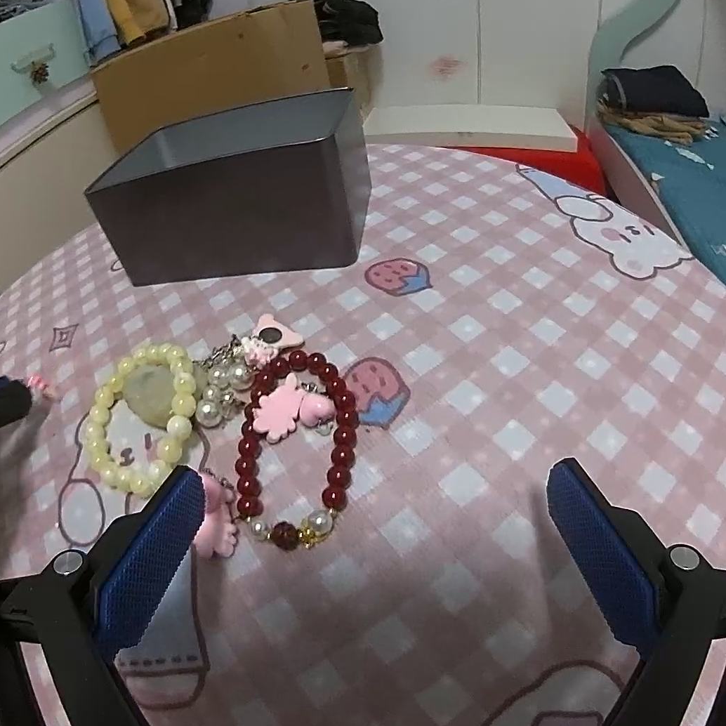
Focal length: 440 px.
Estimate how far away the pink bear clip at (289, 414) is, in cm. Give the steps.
Real size ≈ 2.4 cm
Edge pixels: (266, 436), (314, 392)
Size in pixels = √((314 - 266)² + (436 - 392)²) = 65 px
Depth = focal length × real size / size in pixels = 440 × 2.4 / 65 = 16.2 cm
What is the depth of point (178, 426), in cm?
14.7
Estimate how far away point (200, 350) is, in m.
0.192
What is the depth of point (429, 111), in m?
1.266
